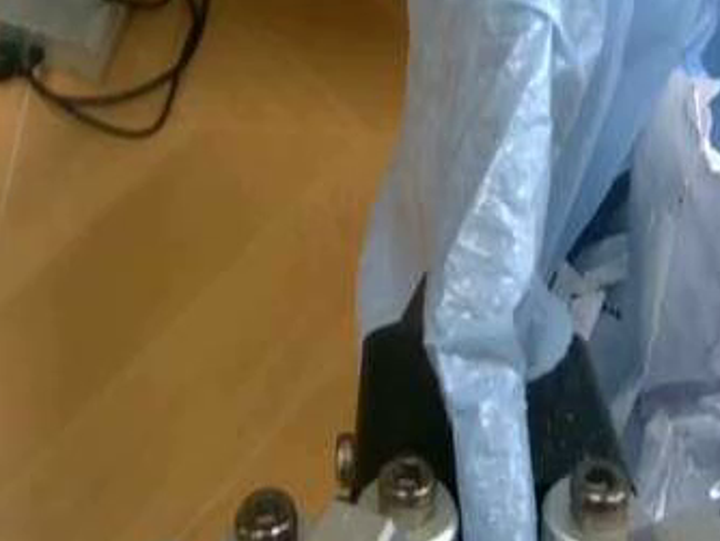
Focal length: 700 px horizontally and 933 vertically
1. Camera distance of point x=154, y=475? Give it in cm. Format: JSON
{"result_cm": 69}
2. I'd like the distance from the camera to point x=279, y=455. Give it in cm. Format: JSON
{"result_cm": 71}
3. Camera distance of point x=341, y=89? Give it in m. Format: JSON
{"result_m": 0.89}
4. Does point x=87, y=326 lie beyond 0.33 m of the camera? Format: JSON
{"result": true}
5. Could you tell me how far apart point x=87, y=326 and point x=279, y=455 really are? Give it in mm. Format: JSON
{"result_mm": 227}
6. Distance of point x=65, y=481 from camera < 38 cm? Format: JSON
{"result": false}
